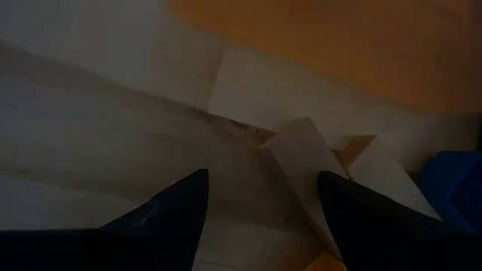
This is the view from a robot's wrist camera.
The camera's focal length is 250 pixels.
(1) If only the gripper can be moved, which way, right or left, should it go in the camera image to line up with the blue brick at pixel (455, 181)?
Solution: right
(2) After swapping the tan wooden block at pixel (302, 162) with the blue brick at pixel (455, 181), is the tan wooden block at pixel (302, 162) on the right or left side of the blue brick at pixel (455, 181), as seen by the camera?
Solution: right
